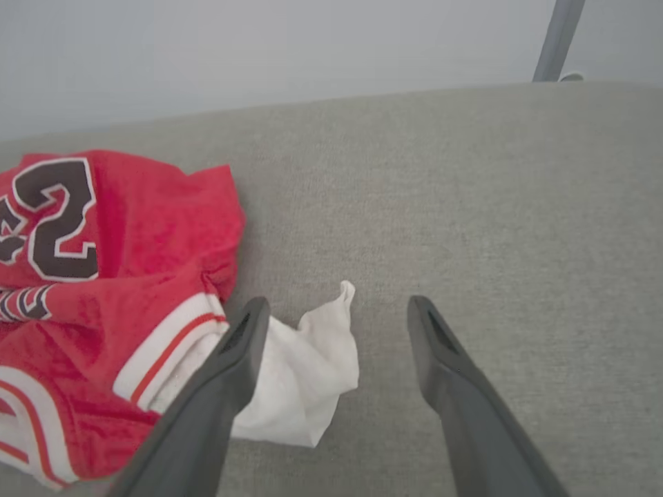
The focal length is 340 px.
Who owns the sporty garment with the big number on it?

Can't tell from the photo

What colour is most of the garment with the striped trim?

Red

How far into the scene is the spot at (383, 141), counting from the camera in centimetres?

29.1 centimeters.

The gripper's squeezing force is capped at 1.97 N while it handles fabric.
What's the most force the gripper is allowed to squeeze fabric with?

1.97 N

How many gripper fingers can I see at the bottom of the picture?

There are two gripper fingers.

